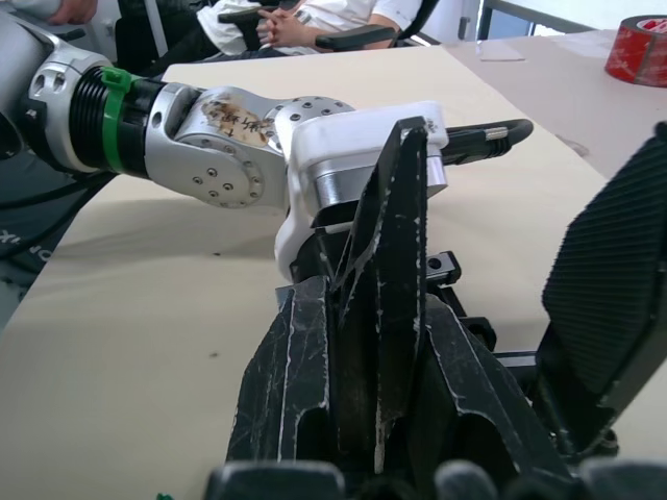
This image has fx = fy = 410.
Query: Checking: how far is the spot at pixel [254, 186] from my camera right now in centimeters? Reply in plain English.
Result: Its depth is about 21.7 centimetres.
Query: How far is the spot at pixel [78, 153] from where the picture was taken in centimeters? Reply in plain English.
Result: About 21.5 centimetres.
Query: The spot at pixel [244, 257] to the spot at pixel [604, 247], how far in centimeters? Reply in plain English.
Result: It's about 20.5 centimetres.
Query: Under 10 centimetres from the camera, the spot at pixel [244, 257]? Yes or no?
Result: no
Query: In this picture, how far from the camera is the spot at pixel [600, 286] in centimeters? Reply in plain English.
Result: Close to 7.9 centimetres.
